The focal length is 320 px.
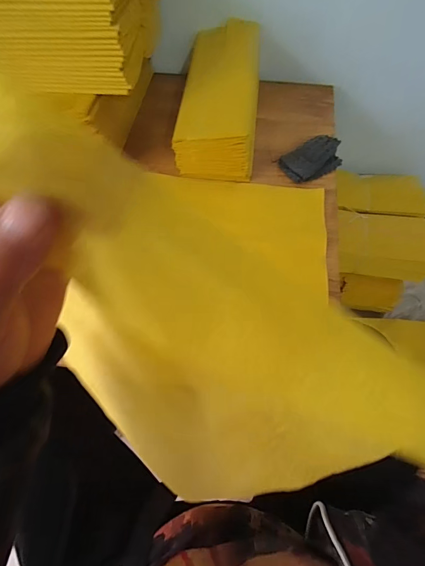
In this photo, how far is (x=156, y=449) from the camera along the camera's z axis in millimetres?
462

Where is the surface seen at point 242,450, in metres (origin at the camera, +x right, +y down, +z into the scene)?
(0.044, 0.251, 0.487)

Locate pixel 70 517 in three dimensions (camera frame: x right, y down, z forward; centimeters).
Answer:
(-15.8, 26.1, 36.1)

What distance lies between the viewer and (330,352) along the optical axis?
49.0 centimetres

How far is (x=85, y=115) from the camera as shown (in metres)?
0.50

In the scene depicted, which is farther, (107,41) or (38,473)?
(107,41)

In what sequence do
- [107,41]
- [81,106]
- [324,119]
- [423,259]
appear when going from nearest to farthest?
[107,41], [81,106], [324,119], [423,259]

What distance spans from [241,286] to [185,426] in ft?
0.76

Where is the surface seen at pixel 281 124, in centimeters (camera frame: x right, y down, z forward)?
(13.8, -31.8, 65.0)

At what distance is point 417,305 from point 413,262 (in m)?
0.27

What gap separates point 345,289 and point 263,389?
1.442 ft

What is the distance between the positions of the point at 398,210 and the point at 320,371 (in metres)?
0.55

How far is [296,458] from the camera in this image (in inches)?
18.71

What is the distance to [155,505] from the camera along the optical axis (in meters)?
0.38

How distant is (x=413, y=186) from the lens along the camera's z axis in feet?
2.64

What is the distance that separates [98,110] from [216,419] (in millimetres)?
517

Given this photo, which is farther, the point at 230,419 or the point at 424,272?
the point at 424,272

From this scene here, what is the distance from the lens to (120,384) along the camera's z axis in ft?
1.48

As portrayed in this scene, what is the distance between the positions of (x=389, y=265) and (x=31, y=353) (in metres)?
0.78

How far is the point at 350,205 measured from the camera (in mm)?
812

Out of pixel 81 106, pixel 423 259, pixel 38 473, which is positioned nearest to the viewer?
pixel 38 473

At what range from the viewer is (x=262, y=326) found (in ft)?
1.72

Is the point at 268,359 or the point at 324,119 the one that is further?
the point at 324,119
